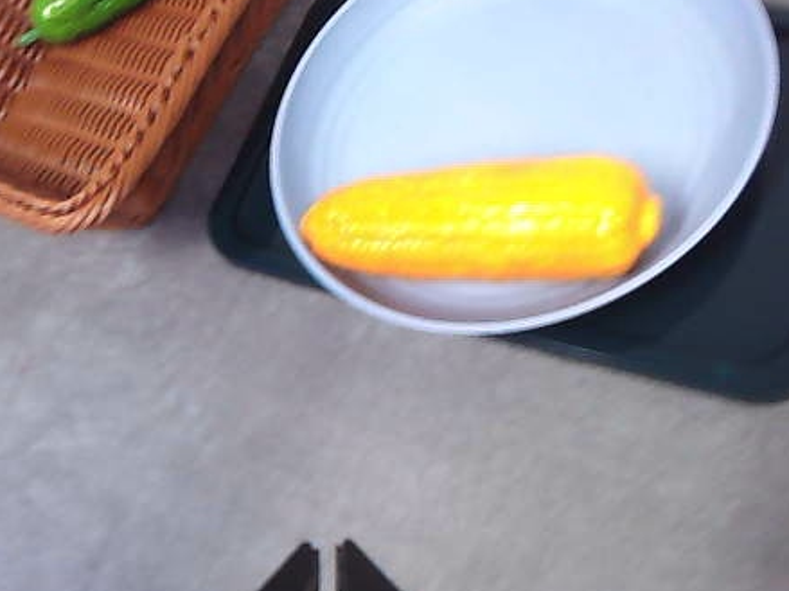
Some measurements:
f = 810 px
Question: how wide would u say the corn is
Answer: Around 0.043 m across.

